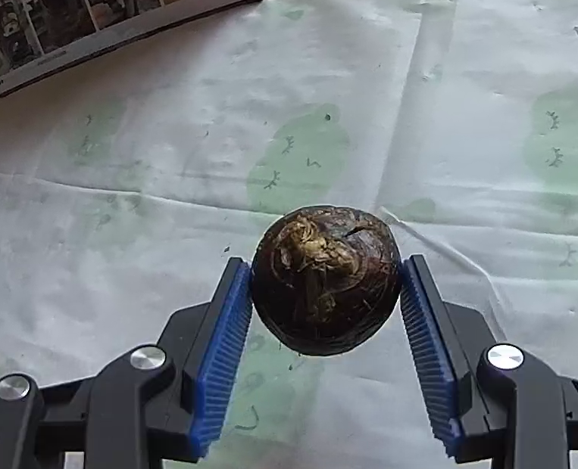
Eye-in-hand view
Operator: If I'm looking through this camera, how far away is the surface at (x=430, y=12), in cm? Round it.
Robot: about 24 cm
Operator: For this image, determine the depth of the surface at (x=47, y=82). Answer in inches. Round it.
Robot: about 14 in
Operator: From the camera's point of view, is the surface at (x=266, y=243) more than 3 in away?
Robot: yes
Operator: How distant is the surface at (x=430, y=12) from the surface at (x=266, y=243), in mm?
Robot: about 199 mm
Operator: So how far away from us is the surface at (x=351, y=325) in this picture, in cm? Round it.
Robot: about 11 cm
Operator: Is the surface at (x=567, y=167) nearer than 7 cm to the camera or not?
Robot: no
